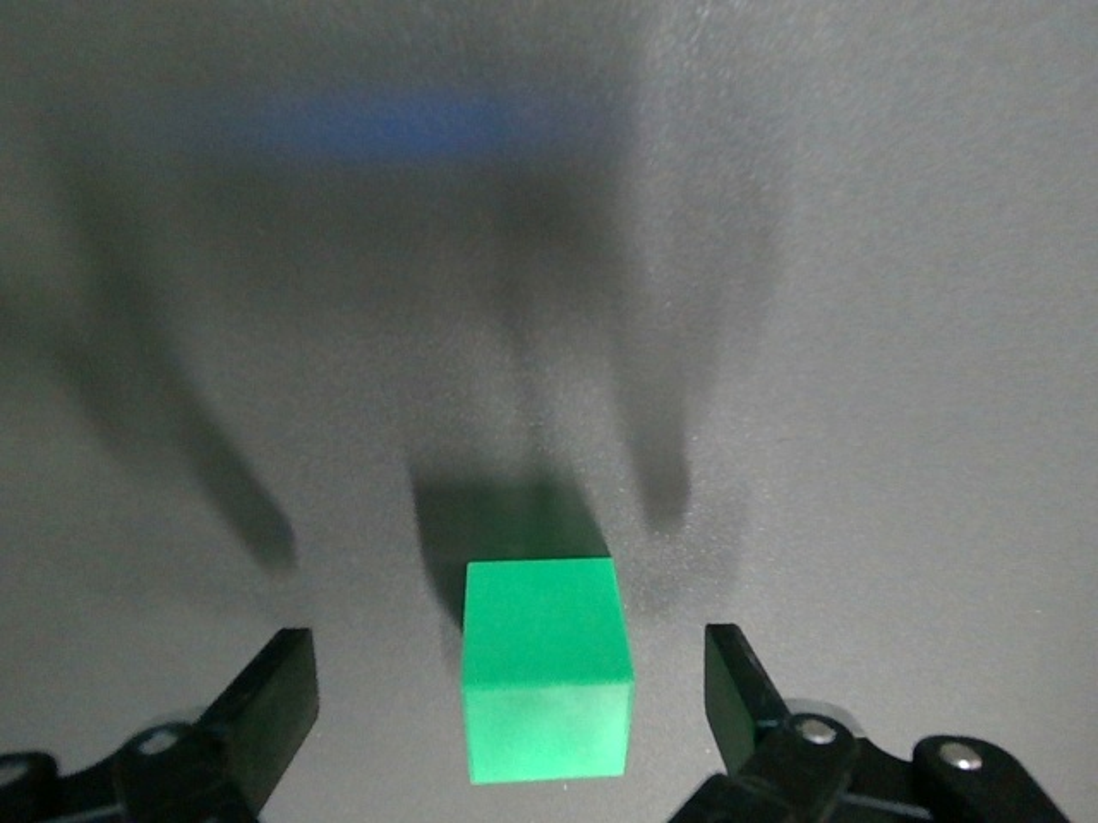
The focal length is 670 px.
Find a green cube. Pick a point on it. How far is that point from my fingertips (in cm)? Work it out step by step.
Where the fingertips would meet: at (512, 670), depth ~ 16.4 cm
Green cube: at (546, 667), depth ~ 12.9 cm
Forward = object depth - fingertip depth = 12.9 - 16.4 = -3.5 cm
Right of the fingertips ~ 0.9 cm
Down from the fingertips ~ -1.4 cm
Total distance = sqrt(forward**2 + right**2 + down**2) = sqrt((-3.5)**2 + 0.9**2 + (-1.4)**2) = 3.9 cm
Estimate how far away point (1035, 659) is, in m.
0.186
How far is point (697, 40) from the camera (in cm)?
9.9
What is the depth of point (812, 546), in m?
0.157
